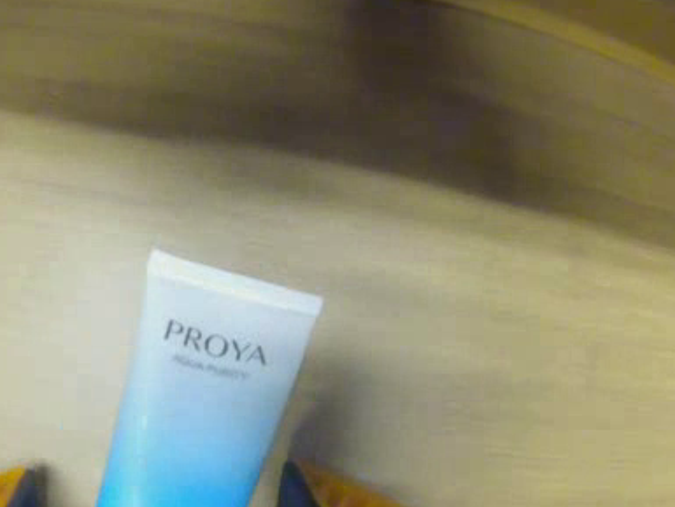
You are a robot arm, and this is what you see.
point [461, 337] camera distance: 16.8 cm
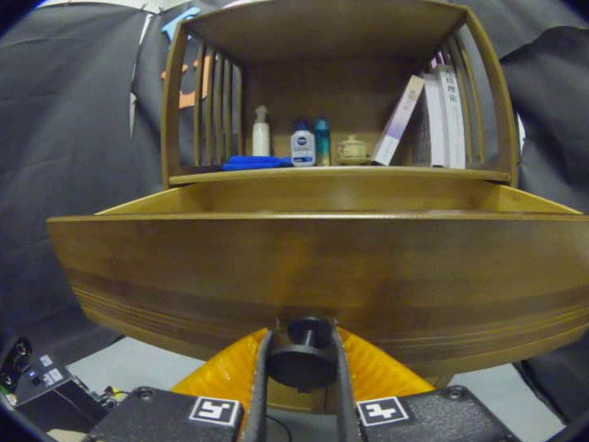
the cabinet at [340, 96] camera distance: 61.4 cm
